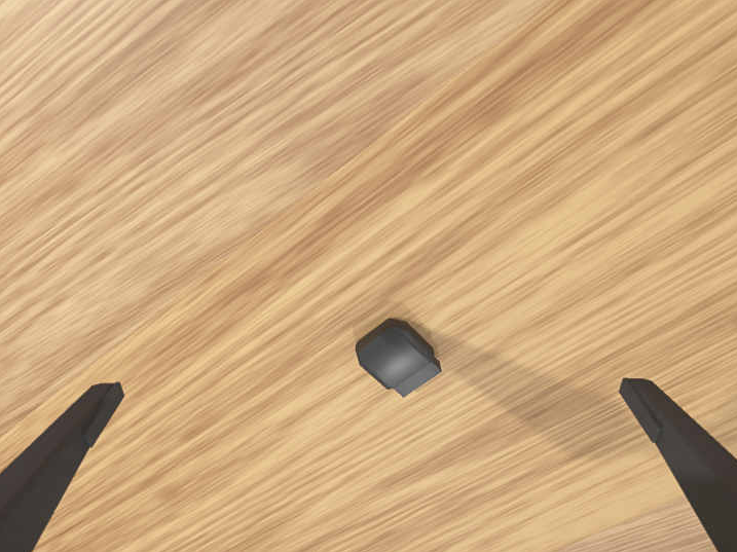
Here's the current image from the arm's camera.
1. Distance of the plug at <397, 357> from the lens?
about 19.6 cm
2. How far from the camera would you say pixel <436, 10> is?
about 14.9 cm
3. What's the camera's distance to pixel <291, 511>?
about 25.4 cm
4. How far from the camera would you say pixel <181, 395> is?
about 21.8 cm
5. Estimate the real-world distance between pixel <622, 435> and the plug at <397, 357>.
about 12.1 cm
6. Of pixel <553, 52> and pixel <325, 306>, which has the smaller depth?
pixel <553, 52>
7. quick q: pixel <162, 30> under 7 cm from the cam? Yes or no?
no
